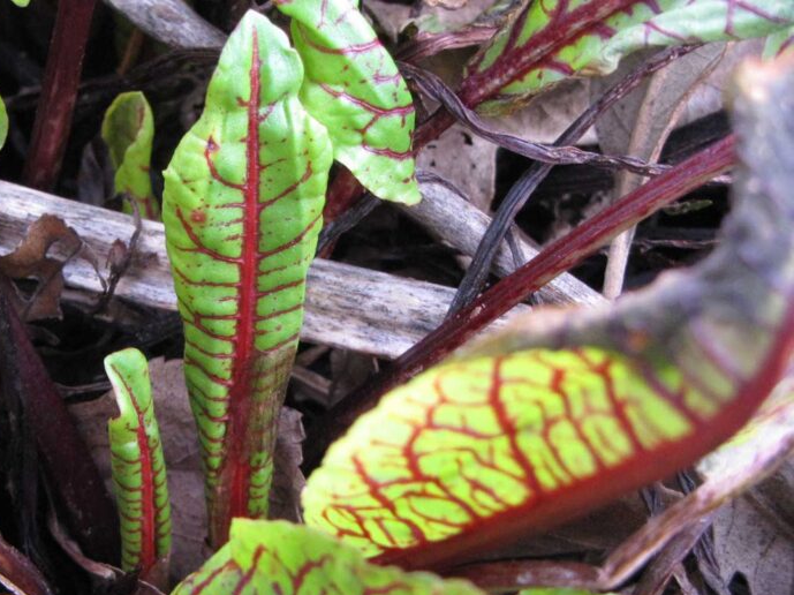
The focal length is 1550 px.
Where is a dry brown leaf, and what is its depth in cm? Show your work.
Position in the image: (191, 460)
Edges: (80, 404), (297, 519)
Apparent size = sqrt((297 - 80)**2 + (519 - 404)**2) = 246 px
Physical size ~ 4.4 cm
Distance from the camera = focal length * physical size / apparent size = 1550 * 4.4 / 246 = 27.7 cm
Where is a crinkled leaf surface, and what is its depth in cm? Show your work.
Position in the image: (243, 257)
Edges: (219, 541), (257, 16)
Apparent size = sqrt((257 - 219)**2 + (541 - 16)**2) = 526 px
Physical size ~ 7.7 cm
Distance from the camera = focal length * physical size / apparent size = 1550 * 7.7 / 526 = 22.7 cm
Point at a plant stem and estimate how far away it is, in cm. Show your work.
Position in the image: (529, 281)
Edges: (309, 441), (734, 140)
Apparent size = sqrt((734 - 309)**2 + (441 - 140)**2) = 521 px
Physical size ~ 8.1 cm
Distance from the camera = focal length * physical size / apparent size = 1550 * 8.1 / 521 = 24.1 cm
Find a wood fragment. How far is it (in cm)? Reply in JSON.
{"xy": [150, 284], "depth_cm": 27.5}
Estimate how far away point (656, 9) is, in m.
0.243
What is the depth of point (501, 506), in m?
0.206
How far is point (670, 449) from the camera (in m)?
0.186
